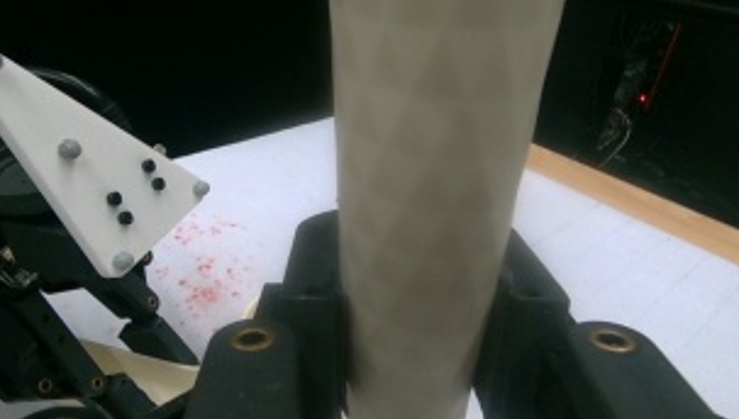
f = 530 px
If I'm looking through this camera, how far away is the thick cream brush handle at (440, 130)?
roughly 6.0 cm
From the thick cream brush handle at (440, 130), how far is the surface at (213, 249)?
roughly 32.8 cm
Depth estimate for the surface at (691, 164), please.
roughly 174.2 cm
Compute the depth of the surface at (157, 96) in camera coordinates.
roughly 94.9 cm
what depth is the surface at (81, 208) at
roughly 14.8 cm
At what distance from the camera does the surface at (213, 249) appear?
roughly 36.4 cm
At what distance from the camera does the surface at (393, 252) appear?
roughly 6.9 cm
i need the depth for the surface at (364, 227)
roughly 7.0 cm
